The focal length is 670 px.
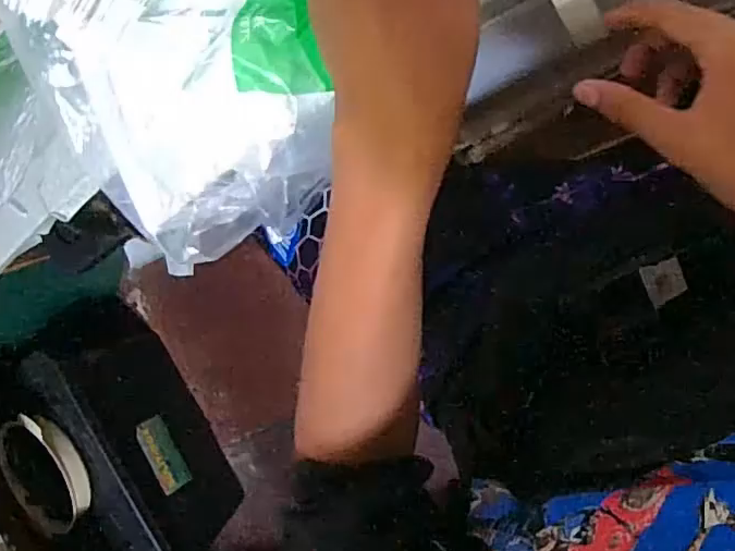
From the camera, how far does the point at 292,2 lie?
1.033 feet

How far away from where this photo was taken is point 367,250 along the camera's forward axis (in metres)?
0.29

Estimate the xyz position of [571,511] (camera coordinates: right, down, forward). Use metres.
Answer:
(0.094, 0.117, 0.302)

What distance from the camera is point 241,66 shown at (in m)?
0.31

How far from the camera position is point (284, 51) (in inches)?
12.65

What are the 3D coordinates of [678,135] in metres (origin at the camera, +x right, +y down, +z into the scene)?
(0.139, -0.064, 0.275)

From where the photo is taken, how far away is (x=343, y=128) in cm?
27.2

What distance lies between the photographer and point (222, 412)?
1.48 metres

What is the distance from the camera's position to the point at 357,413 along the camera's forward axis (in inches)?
13.12

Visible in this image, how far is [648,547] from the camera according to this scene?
0.835 feet

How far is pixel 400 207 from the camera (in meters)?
0.28

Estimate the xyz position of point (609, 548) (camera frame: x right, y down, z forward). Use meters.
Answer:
(0.101, 0.125, 0.269)
